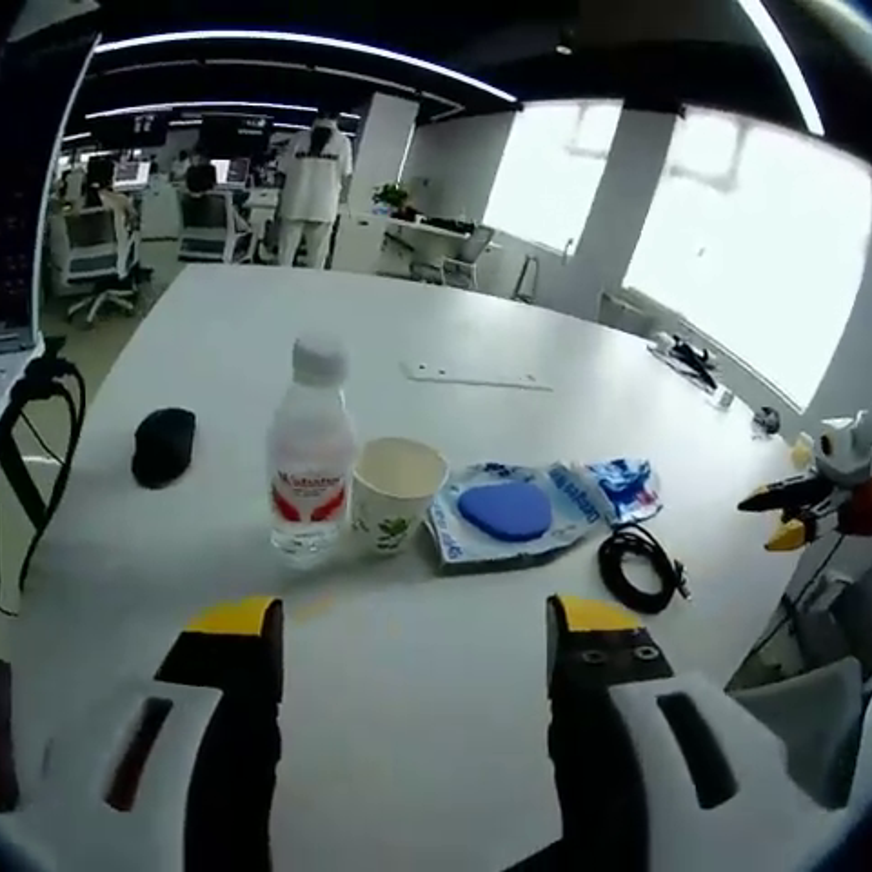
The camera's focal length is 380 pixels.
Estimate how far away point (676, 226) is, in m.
2.085
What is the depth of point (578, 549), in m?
0.366
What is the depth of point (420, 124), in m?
5.353
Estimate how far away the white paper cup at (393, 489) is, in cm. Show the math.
Physical size ≈ 9.5 cm
Edges: (369, 550), (413, 440)
Size in pixels = √((413 − 369)² + (550 − 440)²) = 118 px
Depth = focal length × physical size ÷ size in pixels = 380 × 9.5 ÷ 118 = 30.6 cm
